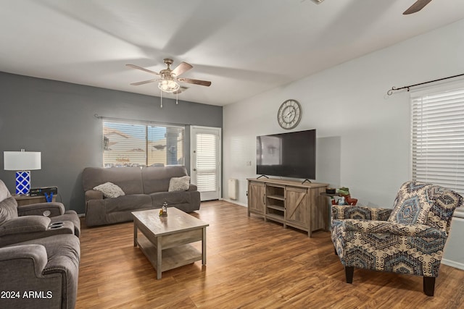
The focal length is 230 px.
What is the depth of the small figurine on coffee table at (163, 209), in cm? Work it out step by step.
Endpoints: (163, 201), (163, 216)
Physical size ≈ 19.8 cm
Apparent size = 216 − 201 = 15 px
Depth = focal length × physical size / apparent size = 230 × 19.8 / 15 = 303.6 cm
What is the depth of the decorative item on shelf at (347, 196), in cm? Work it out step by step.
Endpoints: (340, 187), (354, 205)
Physical size ≈ 33.2 cm
Apparent size = √((354 − 340)² + (205 − 187)²) = 23 px
Depth = focal length × physical size / apparent size = 230 × 33.2 / 23 = 332.0 cm
